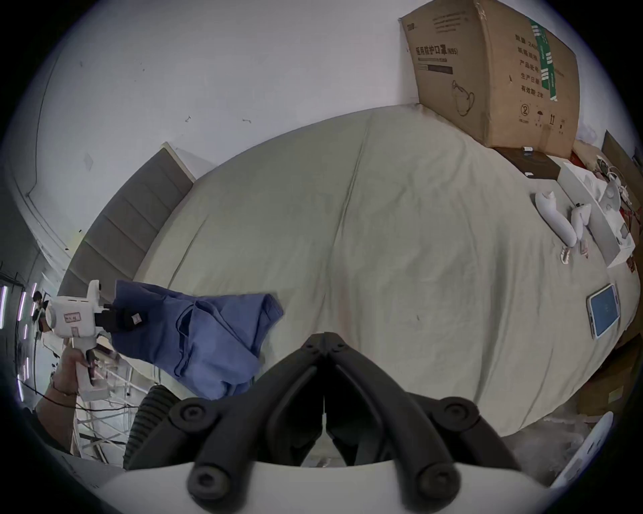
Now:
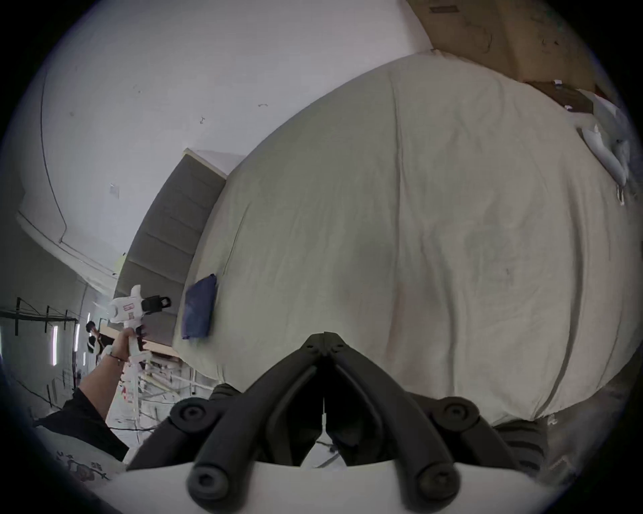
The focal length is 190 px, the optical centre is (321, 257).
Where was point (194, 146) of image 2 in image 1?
[173, 142]
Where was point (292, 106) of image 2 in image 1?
[273, 128]
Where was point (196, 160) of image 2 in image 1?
[171, 157]
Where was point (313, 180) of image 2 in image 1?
[268, 209]
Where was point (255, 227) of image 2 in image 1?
[208, 240]
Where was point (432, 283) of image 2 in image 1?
[346, 320]
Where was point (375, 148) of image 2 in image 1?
[329, 191]
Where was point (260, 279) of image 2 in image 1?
[203, 291]
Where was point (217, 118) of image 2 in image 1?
[201, 121]
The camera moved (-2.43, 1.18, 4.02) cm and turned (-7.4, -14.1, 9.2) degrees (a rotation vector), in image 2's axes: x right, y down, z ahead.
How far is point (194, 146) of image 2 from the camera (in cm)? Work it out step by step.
In image 1: (173, 142)
Lens distortion: too large to triangulate
Estimated depth ≈ 95.8 cm
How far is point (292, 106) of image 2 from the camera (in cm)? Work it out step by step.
In image 1: (273, 128)
Lens distortion: too large to triangulate
Estimated depth ≈ 80.5 cm
